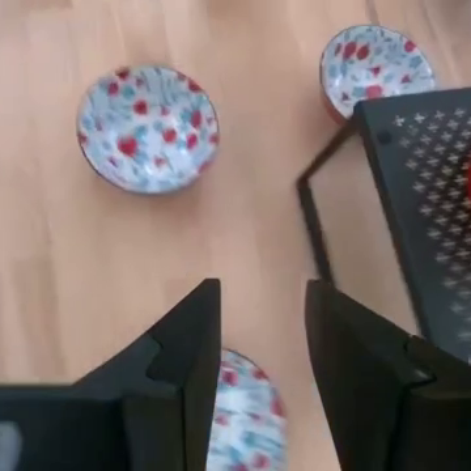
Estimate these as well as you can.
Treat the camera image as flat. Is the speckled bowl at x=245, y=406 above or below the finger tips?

below

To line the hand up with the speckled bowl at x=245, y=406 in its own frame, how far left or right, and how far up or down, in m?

0.006 meters to the right; 0.205 meters down

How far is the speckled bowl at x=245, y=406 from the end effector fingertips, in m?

0.278 meters

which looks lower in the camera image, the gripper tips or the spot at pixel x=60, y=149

the gripper tips

